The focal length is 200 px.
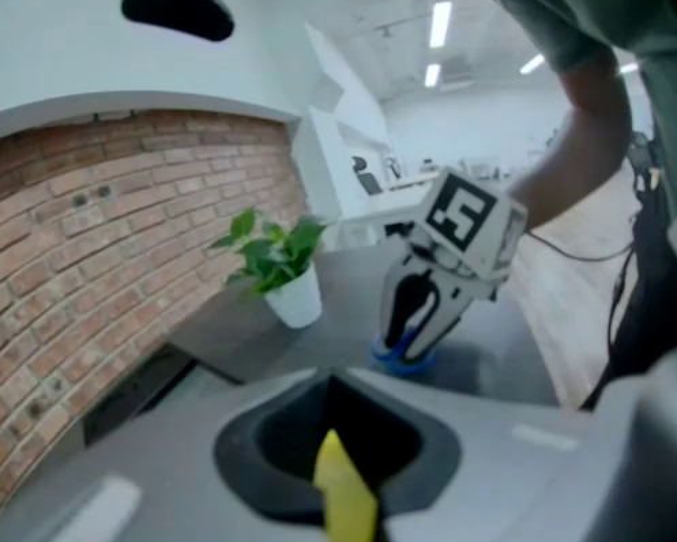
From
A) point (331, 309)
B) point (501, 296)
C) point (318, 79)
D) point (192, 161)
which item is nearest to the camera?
point (501, 296)

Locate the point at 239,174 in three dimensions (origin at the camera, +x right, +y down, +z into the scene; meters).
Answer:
(-0.413, -0.403, 0.753)

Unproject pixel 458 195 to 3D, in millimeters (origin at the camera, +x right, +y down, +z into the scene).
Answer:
(96, -60, 147)

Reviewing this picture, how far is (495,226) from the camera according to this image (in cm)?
12.6

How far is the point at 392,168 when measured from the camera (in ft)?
10.500

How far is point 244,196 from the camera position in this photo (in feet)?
2.556

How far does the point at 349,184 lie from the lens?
4.389ft

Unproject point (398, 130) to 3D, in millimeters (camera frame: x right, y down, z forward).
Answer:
(1591, -3652, 4607)

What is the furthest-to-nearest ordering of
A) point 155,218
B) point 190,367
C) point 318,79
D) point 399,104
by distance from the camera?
1. point 399,104
2. point 318,79
3. point 155,218
4. point 190,367

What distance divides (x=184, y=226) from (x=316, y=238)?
1.677ft

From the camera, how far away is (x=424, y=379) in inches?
8.15

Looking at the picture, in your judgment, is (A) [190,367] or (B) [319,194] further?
(B) [319,194]

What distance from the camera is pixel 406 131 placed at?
4.571 meters

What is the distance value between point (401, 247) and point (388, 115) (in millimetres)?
5734

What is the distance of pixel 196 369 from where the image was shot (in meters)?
0.219

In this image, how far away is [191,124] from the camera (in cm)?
53.9

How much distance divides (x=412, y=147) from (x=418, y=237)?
5.845 metres

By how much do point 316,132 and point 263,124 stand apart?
30.0cm

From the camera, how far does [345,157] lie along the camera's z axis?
52.51 inches

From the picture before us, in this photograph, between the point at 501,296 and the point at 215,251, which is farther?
the point at 215,251

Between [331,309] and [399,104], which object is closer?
[331,309]

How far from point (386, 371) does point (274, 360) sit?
0.170 metres

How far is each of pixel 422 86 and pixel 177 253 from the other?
20.217 feet
